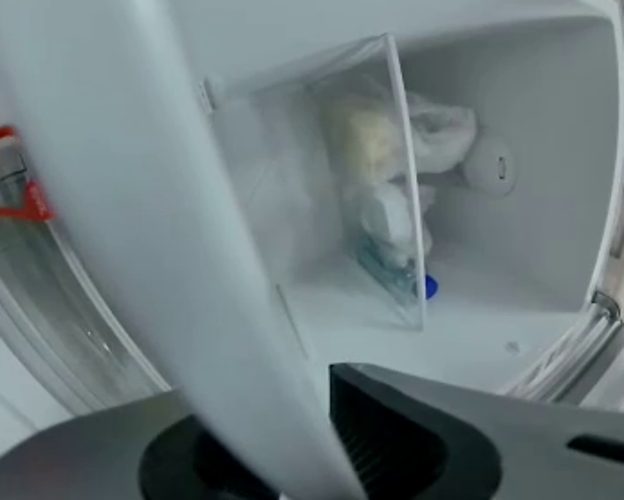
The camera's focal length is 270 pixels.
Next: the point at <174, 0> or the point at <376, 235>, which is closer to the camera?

the point at <174, 0>

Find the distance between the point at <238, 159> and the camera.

roughly 49.3 cm

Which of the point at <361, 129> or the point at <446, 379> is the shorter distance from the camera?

the point at <446, 379>

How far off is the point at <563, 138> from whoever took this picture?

roughly 26.8 cm

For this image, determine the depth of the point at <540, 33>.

roughly 22.2 cm

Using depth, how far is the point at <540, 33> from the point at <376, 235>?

roughly 39.4 cm

